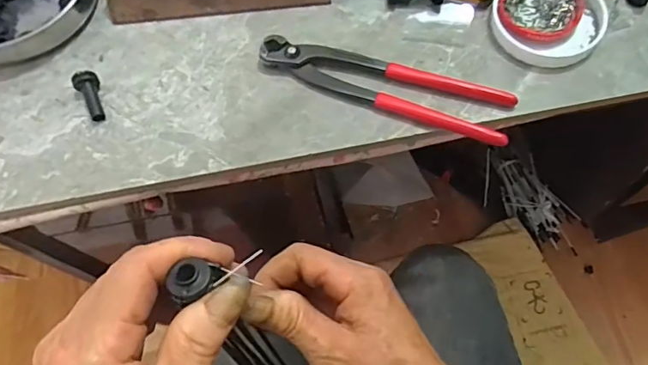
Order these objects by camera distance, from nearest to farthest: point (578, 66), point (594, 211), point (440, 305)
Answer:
point (578, 66) → point (440, 305) → point (594, 211)

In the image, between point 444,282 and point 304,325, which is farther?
point 444,282

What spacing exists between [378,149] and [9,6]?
0.35m

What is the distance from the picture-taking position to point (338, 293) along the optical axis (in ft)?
0.86

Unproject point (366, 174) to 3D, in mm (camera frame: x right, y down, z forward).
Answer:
(102, -18, 1165)

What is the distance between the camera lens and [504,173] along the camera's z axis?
1.15 metres

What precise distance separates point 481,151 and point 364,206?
12.49 inches

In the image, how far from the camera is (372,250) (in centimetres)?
117.6

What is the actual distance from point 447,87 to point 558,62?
9.5 cm

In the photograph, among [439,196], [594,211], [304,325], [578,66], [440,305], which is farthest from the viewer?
[439,196]

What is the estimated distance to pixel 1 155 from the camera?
39.6 cm

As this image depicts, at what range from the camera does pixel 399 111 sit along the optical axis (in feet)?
1.23

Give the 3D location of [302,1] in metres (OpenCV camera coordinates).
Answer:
(-0.018, -0.157, 0.431)

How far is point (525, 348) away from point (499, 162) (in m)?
0.43

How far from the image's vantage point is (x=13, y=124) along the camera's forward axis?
1.339ft

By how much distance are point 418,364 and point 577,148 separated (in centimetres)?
82.2

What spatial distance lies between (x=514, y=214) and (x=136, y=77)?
93.0 cm

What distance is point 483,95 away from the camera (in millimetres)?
368

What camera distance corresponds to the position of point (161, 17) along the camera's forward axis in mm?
438

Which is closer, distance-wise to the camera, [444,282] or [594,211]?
[444,282]

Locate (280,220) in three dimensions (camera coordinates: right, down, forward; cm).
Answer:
(-8.4, 7.5, 99.0)

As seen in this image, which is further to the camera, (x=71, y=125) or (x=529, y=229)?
(x=529, y=229)

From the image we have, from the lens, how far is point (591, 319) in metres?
1.06
